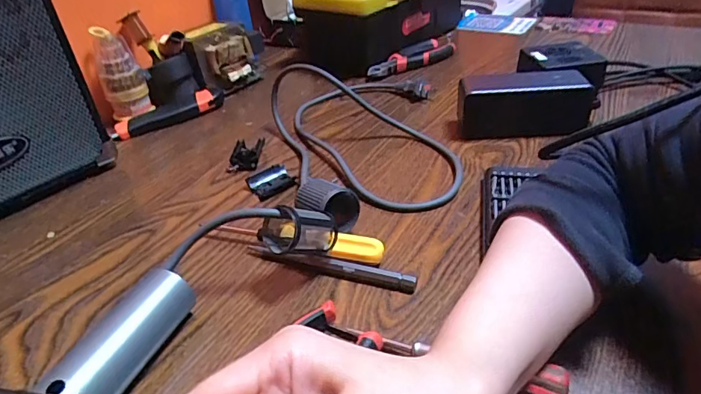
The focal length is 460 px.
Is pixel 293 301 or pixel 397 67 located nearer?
pixel 293 301

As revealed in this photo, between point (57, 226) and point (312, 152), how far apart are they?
249mm

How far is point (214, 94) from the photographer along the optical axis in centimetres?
62.4

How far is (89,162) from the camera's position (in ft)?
1.58

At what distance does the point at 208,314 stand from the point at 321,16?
0.46 meters

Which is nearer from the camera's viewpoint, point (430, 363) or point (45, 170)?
point (430, 363)

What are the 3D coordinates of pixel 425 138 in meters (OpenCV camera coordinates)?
(0.081, -0.063, 0.499)

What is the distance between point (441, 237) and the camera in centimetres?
37.7

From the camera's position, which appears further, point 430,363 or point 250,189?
point 250,189

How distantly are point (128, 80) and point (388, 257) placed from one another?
410 millimetres

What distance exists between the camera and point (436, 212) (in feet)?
1.32

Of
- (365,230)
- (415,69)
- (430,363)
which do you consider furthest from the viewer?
(415,69)

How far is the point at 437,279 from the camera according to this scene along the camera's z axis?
0.34 metres

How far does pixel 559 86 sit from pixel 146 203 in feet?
1.37

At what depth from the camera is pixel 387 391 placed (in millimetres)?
171

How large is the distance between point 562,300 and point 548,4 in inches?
53.95

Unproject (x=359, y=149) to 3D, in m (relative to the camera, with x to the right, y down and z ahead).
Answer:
(0.009, -0.052, 0.504)

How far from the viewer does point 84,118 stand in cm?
46.8

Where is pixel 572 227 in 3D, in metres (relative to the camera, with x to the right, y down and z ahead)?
(0.122, 0.017, 0.253)

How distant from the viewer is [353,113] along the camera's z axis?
56.9 cm

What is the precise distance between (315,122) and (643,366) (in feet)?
1.32

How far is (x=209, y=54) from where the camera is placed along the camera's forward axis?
0.62m

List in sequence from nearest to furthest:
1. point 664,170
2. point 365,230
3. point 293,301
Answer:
point 664,170 < point 293,301 < point 365,230
